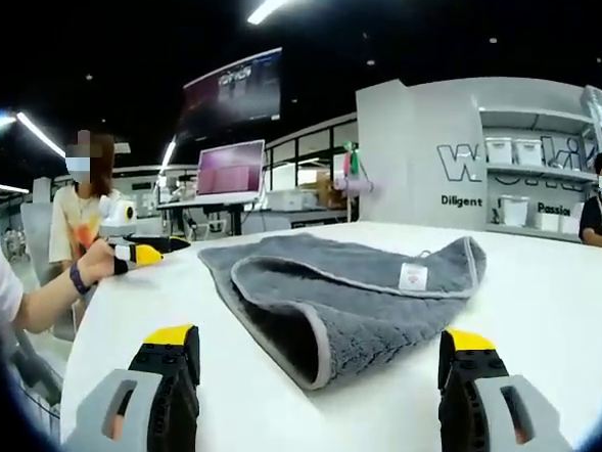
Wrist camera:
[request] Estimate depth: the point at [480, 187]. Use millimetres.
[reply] 1846 millimetres.
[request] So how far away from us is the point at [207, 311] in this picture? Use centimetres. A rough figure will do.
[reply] 21 centimetres.
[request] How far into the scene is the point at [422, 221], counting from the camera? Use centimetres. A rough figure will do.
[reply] 246 centimetres.
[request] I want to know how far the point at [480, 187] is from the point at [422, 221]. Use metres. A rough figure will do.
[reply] 0.90 metres.
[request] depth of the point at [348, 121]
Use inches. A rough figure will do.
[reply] 144 inches.
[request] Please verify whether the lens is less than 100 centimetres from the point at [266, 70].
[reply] Yes.
